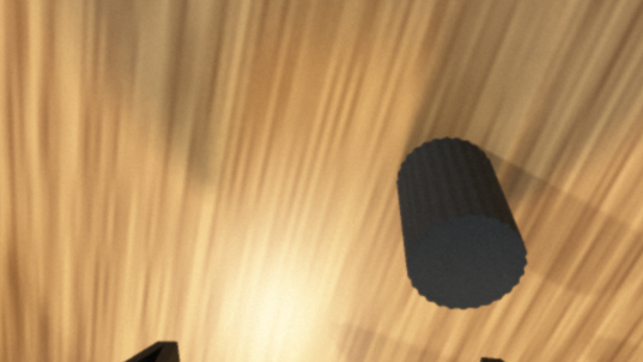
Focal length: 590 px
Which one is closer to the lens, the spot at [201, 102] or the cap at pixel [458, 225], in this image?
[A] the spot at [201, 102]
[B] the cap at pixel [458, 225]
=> B
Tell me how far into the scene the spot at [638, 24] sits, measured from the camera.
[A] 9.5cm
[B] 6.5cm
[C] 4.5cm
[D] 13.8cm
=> A
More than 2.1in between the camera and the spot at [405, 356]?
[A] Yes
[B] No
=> A
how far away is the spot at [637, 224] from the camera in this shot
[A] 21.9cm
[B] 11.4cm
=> B
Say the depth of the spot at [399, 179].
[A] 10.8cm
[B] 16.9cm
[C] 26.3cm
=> A
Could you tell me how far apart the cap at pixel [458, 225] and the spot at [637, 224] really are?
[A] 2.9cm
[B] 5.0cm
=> B
